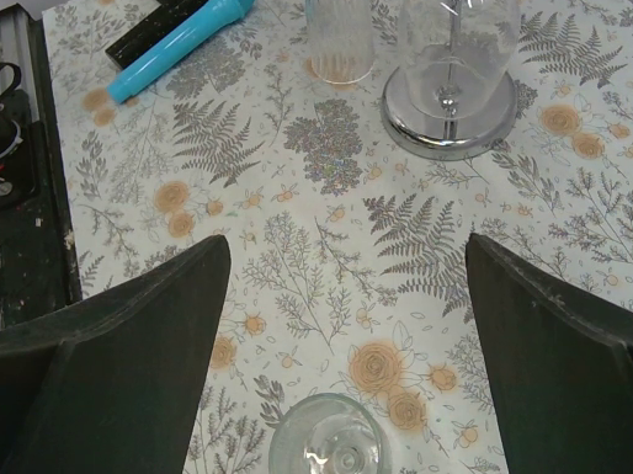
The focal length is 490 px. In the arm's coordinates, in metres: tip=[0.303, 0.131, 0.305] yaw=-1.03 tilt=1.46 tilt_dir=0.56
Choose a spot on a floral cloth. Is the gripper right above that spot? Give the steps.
Floral cloth: at (612, 185)
Going straight down, the gripper lands at: (400, 404)
Offset right in the image ≈ 0.211 m
Offset up in the image ≈ 0.187 m
Image right, in the arm's axes = (cos(yaw), sin(yaw)) = (cos(-1.03), sin(-1.03)) = (0.515, -0.857)
Image up, in the arm's axes = (-sin(yaw), cos(yaw)) = (0.857, 0.515)
Move = offset right × image right + offset up × image up = 0.211 × (0.515, -0.857) + 0.187 × (0.857, 0.515) = (0.269, -0.085) m
New position = tip + move = (0.303, 0.131) + (0.269, -0.085) = (0.572, 0.046) m
Length of the move = √(0.269² + (-0.085)²) = 0.282 m
Lined up (within 0.02 m)? 0.282 ≥ 0.02, so no
